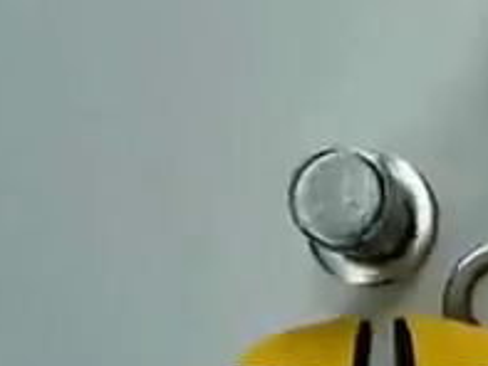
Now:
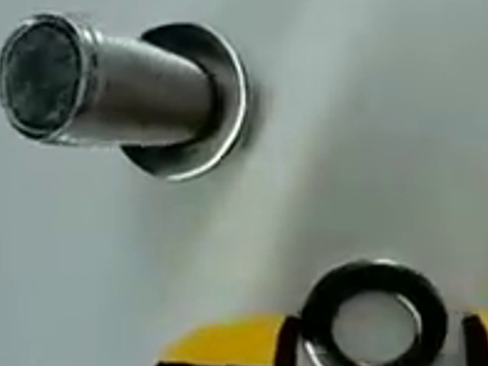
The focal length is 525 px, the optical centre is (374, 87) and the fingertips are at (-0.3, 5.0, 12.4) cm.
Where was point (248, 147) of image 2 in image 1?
[428, 255]
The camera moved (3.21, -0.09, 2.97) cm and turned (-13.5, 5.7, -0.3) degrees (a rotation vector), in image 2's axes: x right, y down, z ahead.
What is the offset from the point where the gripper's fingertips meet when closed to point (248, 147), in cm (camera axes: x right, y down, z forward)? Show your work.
Same point in image 1: (428, 255)
Lens distortion: small
Without the rotation = (428, 255) rotated by (13.5, -5.7, 0.3) degrees = (374, 126)
Parallax in x = 374 − 248 = 126 px
Pixels from centre = 374 − 374 = 0 px
Depth = (focal length × move right − pixels from centre × move ahead) ÷ parallax = (525 × 3.21 − 0 × 2.97) ÷ 126 = (1685.25 − 0) ÷ 126 = 1685.25 ÷ 126 = 13.4 cm
Right of the camera = (x − centre x) × depth ÷ focal length = (248 − 374) × 13.4 ÷ 525 = -3.2 cm
Down from the camera = (y − centre y) × depth ÷ focal length = (147 − 87) × 13.4 ÷ 525 = 1.5 cm
Offset = (right, down, depth) − fingertips = (-3.2, 1.5, 13.4) − (-0.3, 5.0, 12.4) = (-2.9, -3.5, 1.0) cm
Between the fingers? no
